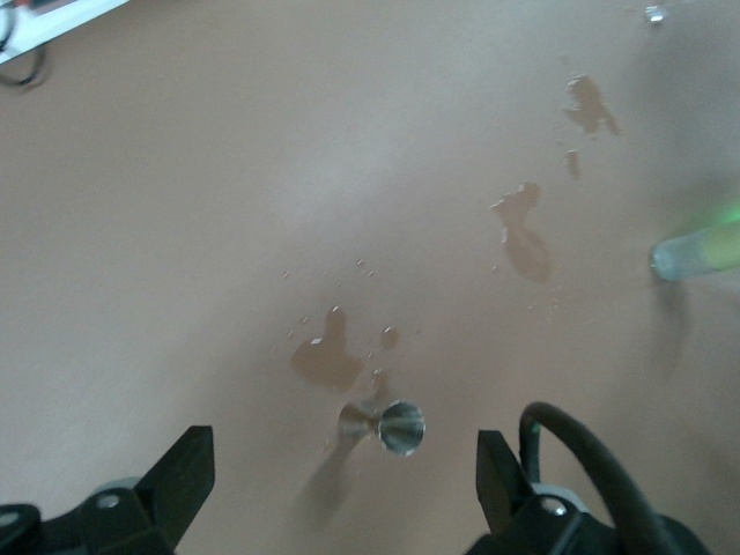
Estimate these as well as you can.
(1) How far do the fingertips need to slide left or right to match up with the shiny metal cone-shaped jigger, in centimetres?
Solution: Right: 4 centimetres
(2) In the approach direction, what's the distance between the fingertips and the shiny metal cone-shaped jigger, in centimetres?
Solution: 25 centimetres
